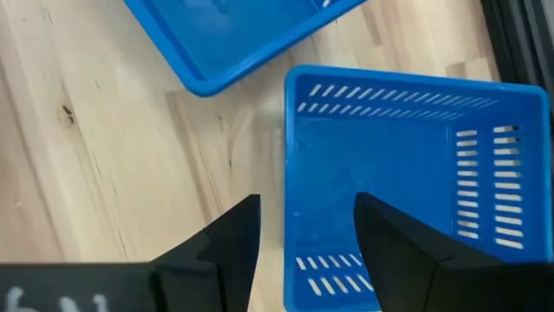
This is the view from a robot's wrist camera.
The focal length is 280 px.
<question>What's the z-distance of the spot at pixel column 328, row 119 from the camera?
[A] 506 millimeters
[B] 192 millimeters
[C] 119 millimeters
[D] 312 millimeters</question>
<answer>[B]</answer>
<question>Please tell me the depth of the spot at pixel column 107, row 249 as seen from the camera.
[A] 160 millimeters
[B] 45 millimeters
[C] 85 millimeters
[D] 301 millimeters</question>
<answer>[A]</answer>
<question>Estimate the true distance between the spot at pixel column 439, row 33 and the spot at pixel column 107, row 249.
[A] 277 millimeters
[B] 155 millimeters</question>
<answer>[A]</answer>
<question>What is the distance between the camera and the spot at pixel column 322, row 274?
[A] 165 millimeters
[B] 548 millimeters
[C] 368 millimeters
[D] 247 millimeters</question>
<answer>[A]</answer>
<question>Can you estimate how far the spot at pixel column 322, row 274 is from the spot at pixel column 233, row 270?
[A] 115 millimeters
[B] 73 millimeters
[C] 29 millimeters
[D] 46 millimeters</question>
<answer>[A]</answer>
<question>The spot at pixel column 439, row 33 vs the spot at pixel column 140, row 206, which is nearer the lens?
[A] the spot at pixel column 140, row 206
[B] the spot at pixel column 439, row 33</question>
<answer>[A]</answer>
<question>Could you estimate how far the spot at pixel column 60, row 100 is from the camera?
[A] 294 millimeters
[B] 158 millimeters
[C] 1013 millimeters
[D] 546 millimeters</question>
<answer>[B]</answer>
